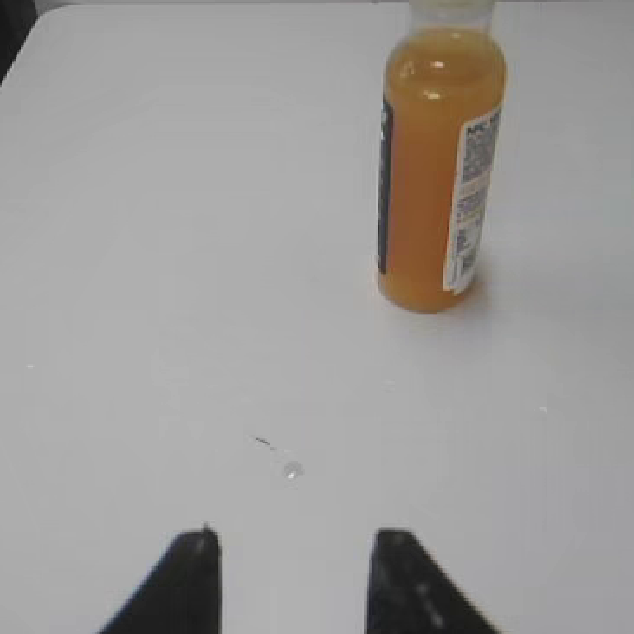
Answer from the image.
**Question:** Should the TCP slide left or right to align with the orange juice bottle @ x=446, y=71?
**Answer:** Right

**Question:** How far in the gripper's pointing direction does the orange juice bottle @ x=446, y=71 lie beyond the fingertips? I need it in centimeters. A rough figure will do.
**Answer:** 26 cm

